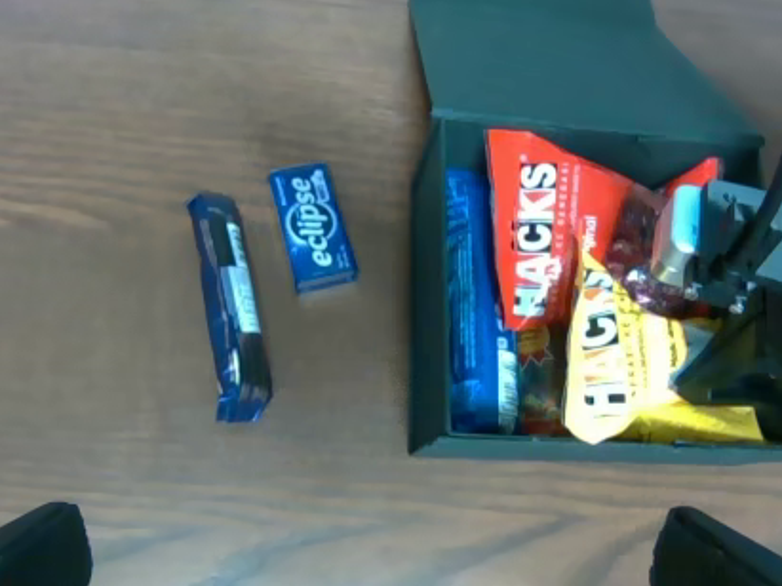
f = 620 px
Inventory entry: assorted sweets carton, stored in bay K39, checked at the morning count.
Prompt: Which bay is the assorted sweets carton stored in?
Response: The assorted sweets carton is stored in bay K39.

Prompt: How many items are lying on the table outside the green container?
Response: Two

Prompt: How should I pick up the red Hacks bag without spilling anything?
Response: Gently, without tearing the wrapper

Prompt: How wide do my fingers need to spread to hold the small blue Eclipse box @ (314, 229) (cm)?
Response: approximately 3.7 centimeters

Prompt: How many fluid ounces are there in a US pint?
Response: There are 16 US fluid ounces in one US pint.

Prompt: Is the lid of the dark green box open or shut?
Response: It's open

